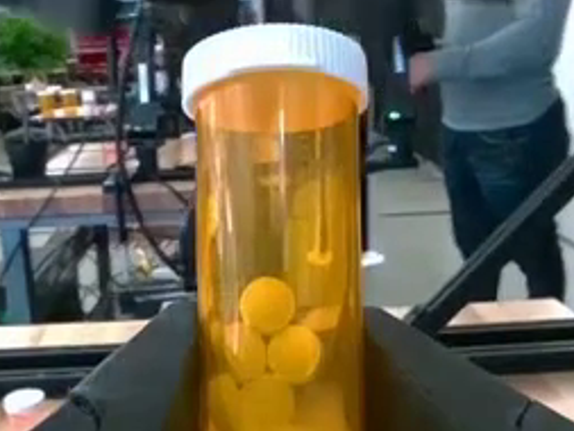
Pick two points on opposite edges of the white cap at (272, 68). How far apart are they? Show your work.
Real size ≈ 2.5 cm
Edges: (181, 71), (365, 66)
Apparent size = √((365 - 181)² + (71 - 66)²) = 184 px
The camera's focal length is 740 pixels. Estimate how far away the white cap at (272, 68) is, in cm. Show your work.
Depth = focal length × real size / apparent size = 740 × 2.5 / 184 = 10.1 cm
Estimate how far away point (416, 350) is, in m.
0.089
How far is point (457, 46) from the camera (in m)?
1.688
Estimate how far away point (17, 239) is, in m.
1.688
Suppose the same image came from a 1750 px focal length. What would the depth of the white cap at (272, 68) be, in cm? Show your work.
Depth = focal length × real size / apparent size = 1750 × 2.5 / 184 = 23.8 cm
